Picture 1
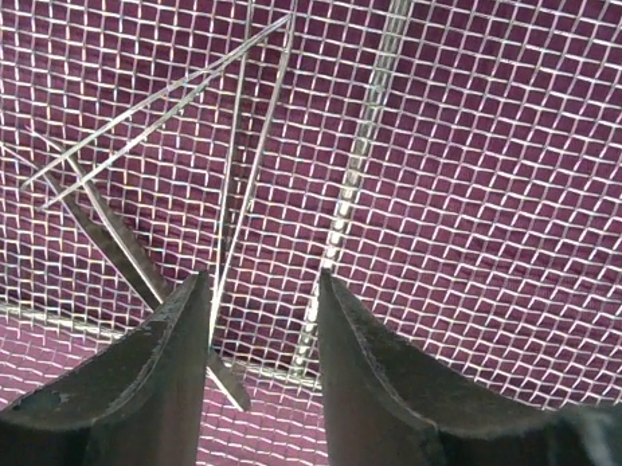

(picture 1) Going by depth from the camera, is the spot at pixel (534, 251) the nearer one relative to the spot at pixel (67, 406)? No.
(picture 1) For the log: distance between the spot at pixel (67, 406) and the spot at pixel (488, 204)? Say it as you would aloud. Five inches.
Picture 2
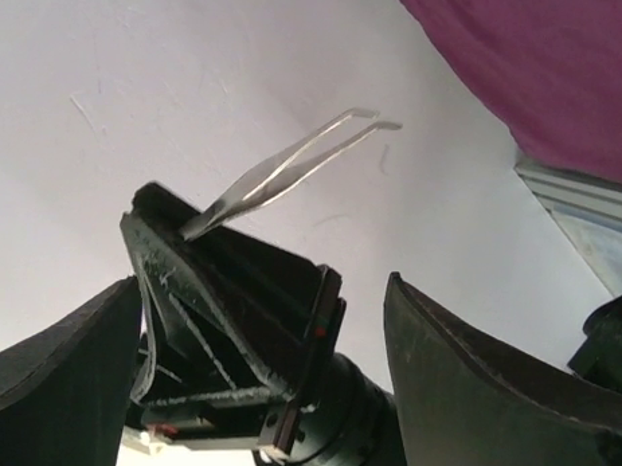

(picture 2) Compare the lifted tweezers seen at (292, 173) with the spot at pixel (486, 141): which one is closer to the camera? The lifted tweezers seen at (292, 173).
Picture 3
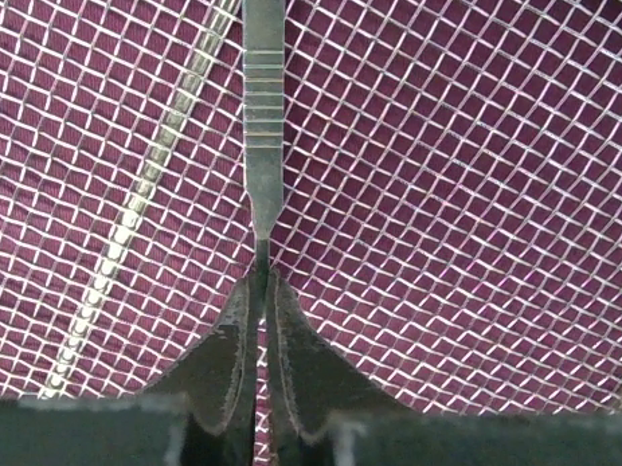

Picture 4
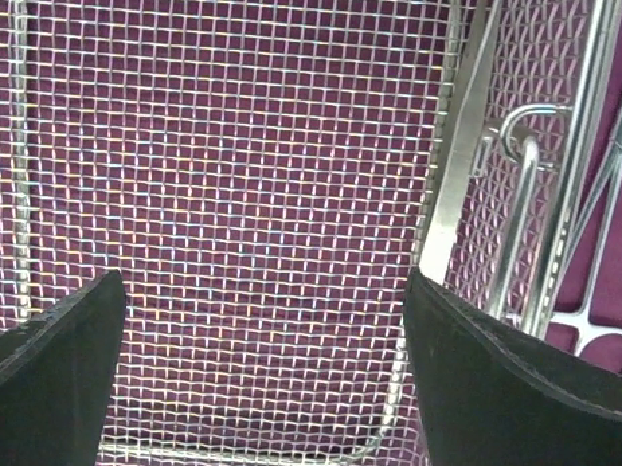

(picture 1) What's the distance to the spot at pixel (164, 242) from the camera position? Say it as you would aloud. Seven inches.
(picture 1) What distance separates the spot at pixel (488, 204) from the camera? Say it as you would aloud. Seven inches.
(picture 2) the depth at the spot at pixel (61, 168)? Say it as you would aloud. Twenty-five inches.
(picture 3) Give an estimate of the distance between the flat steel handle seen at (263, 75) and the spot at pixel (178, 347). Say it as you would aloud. Three inches.
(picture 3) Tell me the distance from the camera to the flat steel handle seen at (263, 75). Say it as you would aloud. Five inches.
